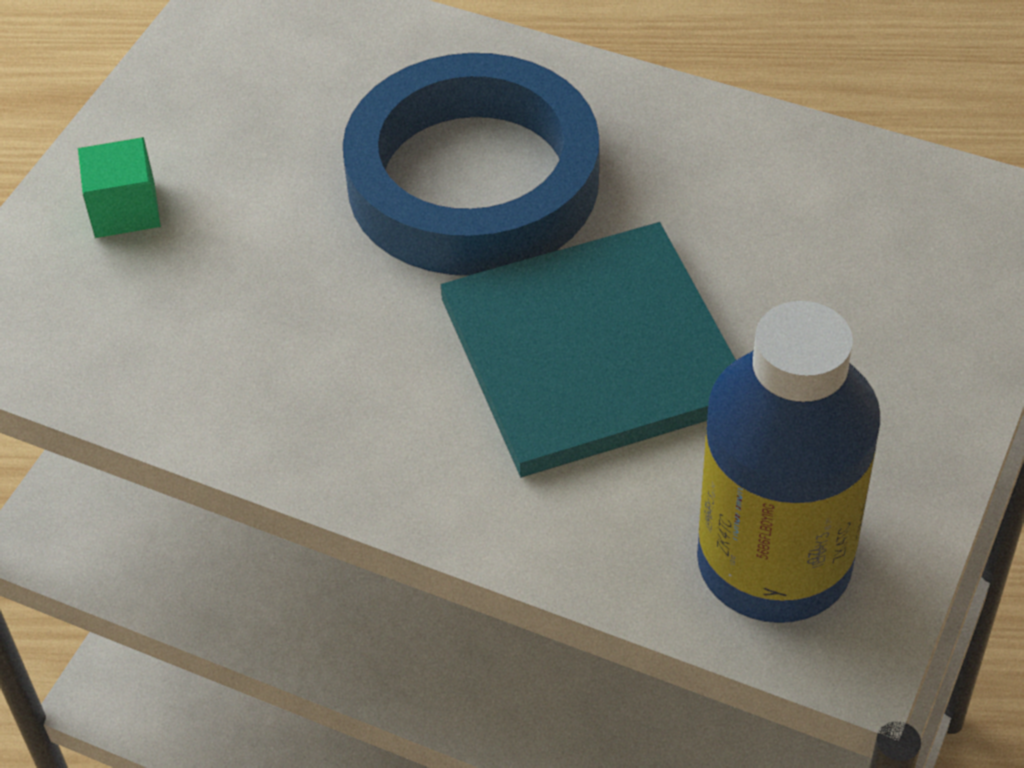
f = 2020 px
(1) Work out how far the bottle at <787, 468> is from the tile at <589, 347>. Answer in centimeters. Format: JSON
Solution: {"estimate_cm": 15.3}
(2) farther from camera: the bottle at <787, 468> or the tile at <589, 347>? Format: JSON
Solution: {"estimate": "tile"}
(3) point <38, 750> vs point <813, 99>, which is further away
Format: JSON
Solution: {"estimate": "point <813, 99>"}
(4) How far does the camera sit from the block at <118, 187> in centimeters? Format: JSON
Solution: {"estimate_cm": 81.0}
